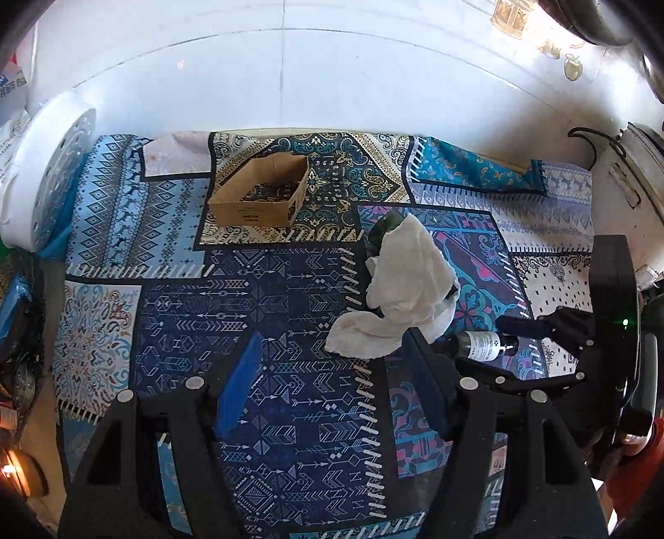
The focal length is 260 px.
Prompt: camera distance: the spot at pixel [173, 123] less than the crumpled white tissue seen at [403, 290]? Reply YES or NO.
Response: NO

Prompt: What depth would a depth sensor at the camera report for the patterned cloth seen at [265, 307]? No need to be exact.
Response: 206 millimeters

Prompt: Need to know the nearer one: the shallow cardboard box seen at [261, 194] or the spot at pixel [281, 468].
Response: The spot at pixel [281, 468]

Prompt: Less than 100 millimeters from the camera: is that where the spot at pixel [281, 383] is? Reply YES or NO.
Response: NO

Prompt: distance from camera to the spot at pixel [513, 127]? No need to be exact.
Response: 255 millimeters

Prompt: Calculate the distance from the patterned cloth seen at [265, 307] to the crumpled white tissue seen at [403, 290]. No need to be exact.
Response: 111 millimeters

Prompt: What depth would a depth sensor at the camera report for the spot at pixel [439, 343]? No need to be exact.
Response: 204 millimeters

